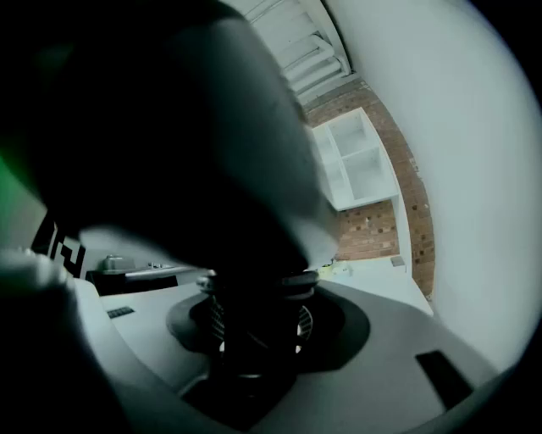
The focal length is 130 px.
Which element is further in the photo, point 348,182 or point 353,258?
point 353,258

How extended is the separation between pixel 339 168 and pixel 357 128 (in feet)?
1.286

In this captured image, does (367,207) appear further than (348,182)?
Yes

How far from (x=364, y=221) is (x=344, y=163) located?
510mm

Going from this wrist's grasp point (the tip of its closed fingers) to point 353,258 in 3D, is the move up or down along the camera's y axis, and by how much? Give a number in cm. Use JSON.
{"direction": "down", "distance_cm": 34.3}

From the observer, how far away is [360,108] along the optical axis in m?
0.648

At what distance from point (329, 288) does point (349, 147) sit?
48.06 inches

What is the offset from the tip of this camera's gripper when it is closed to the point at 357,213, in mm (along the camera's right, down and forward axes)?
(741, -56, 851)

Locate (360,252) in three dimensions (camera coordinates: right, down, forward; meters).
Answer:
(0.763, 0.329, 0.935)

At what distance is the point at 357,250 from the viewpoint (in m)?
0.949

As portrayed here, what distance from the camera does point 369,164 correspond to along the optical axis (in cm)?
80.4

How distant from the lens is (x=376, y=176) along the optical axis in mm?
795

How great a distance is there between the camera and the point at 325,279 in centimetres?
87.6

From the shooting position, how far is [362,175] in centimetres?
86.6

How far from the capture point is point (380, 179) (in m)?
0.775

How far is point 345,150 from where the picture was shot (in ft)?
3.098

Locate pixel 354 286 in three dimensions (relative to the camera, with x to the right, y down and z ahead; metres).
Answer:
(0.524, 0.460, 0.653)

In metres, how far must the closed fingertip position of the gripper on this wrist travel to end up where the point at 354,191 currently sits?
1.071

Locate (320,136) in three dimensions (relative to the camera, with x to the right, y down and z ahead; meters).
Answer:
(0.416, -0.648, 0.935)

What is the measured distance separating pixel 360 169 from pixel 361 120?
0.381 meters

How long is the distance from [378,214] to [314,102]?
53.39 inches

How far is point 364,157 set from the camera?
0.739 metres

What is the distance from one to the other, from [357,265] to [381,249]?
0.807 ft
